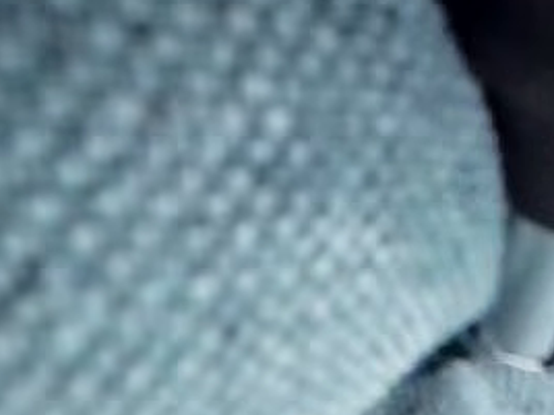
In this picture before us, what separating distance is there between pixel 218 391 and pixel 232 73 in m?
0.032

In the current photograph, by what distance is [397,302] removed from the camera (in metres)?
0.080

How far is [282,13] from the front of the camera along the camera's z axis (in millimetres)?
62

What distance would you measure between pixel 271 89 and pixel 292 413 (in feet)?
0.129

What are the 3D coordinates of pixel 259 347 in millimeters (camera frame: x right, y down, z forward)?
(-2, 14, 67)

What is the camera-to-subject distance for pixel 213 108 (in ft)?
0.197

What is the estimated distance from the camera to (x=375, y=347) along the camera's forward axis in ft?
0.269

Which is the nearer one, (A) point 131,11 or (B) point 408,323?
(A) point 131,11

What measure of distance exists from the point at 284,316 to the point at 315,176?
0.050 feet

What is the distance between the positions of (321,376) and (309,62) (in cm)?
3.8

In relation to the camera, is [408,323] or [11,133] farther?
[408,323]

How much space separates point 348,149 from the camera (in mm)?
70

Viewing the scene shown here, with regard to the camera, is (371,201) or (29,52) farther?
(371,201)

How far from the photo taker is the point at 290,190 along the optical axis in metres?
0.065

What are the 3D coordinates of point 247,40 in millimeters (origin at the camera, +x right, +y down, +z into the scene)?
(-3, -17, 60)

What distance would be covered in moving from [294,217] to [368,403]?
0.036m

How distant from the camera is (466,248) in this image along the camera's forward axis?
0.089 metres

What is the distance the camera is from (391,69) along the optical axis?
7.1 centimetres

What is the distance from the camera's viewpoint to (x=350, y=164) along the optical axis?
0.230 ft

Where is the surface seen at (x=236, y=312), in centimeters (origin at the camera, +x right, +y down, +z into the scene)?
(-0.4, 1.0, 6.3)
